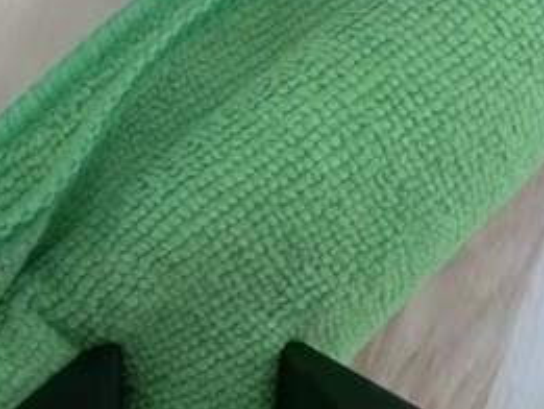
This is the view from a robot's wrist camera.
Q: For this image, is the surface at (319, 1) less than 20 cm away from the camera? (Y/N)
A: Y
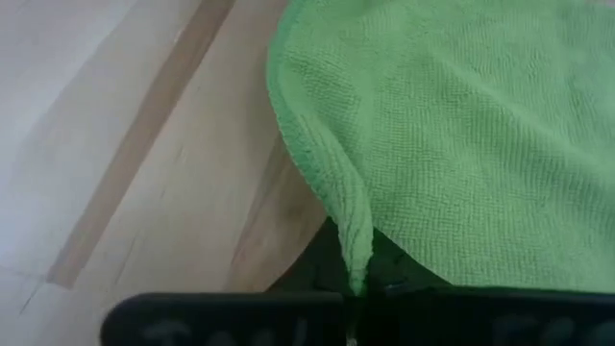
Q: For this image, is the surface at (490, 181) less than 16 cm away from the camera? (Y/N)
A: Y
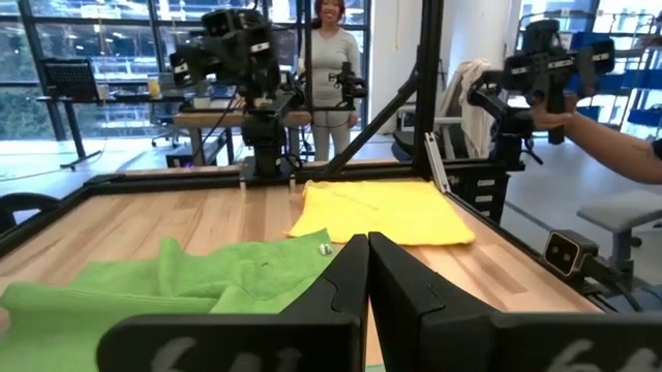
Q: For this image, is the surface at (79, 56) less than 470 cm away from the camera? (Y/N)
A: Y
